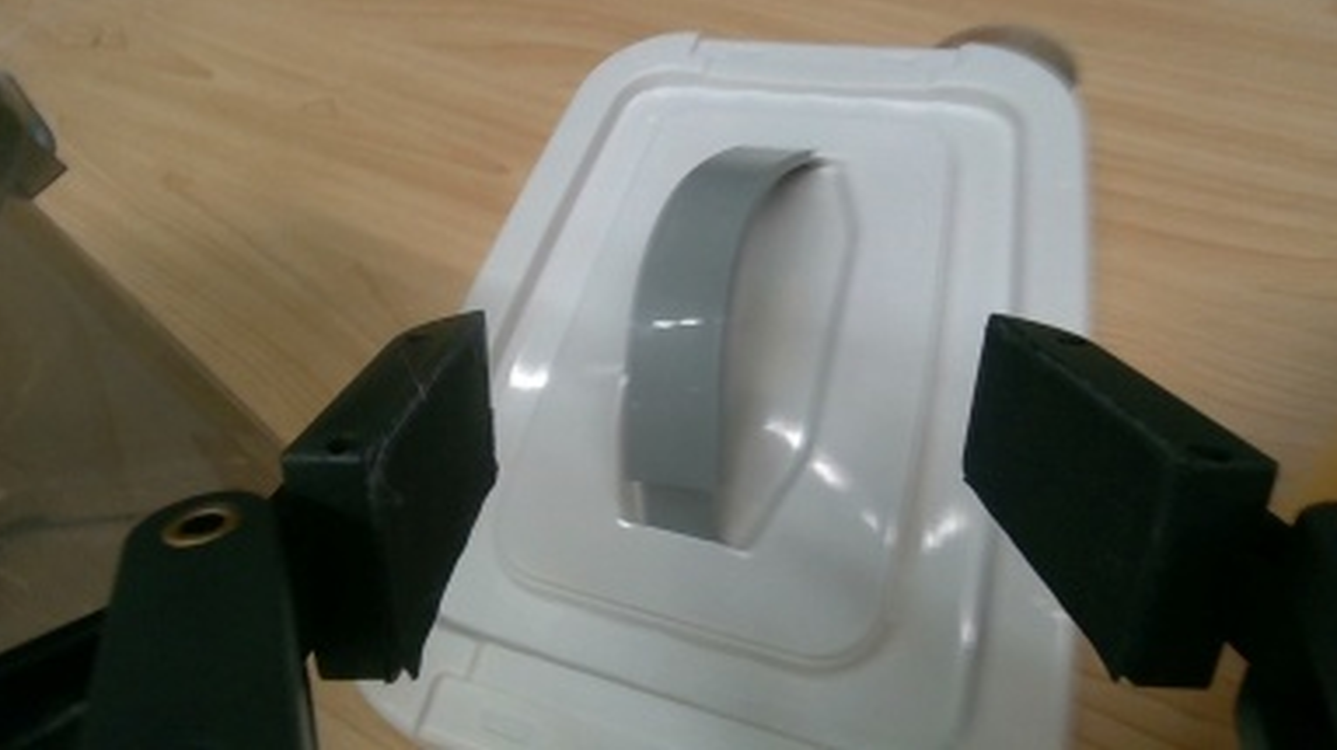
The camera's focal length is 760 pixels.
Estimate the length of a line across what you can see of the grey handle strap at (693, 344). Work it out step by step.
Physical size ≈ 10.2 cm
Opposite edges: (648, 525), (743, 149)
Size in the image = sqrt((743 - 648)^2 + (525 - 149)^2) = 388 px
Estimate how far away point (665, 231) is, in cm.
18.4
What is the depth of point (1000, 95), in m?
0.236
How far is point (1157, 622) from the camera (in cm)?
7.5
